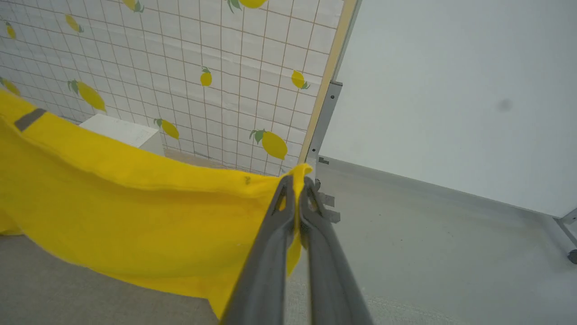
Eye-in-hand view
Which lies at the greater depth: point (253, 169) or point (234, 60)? Point (253, 169)
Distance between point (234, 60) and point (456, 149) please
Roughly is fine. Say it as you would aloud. Seven hundred eighty millimetres
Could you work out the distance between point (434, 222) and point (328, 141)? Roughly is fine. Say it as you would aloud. Five hundred six millimetres
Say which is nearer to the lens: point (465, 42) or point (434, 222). Point (465, 42)
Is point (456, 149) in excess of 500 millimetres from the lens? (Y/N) Y
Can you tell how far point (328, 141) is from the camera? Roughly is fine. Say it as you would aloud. Eight hundred thirty-four millimetres
